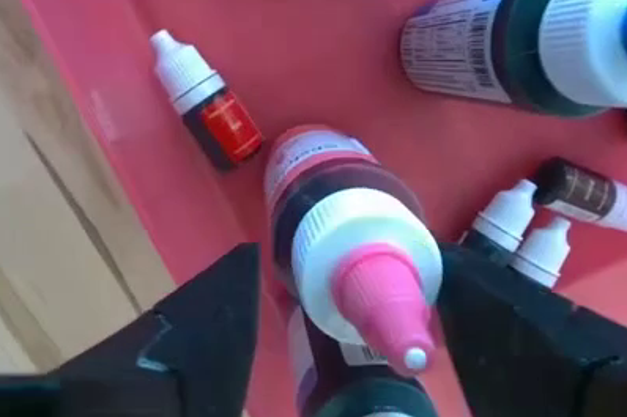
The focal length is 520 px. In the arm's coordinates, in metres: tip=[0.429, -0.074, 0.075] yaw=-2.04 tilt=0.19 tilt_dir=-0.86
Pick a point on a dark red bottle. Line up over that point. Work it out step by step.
Dark red bottle: at (336, 186)
Going straight down, the gripper lands at: (360, 273)
Gap right in the picture ≈ -0.005 m
Gap up in the picture ≈ 0.019 m
Picture right, in the arm's axes = (cos(yaw), sin(yaw)) = (cos(-2.04), sin(-2.04)) = (-0.452, -0.892)
Picture up, in the arm's axes = (-sin(yaw), cos(yaw)) = (0.892, -0.452)
Move = gap right × picture right + gap up × picture up = -0.005 × (-0.452, -0.892) + 0.019 × (0.892, -0.452) = (0.019, -0.004) m
Goal = tip + move = (0.429, -0.074) + (0.019, -0.004) = (0.448, -0.078) m
Length of the move = √(0.019² + (-0.004)²) = 0.019 m
Already lined up (within 0.02 m)? 0.019 < 0.02, so yes
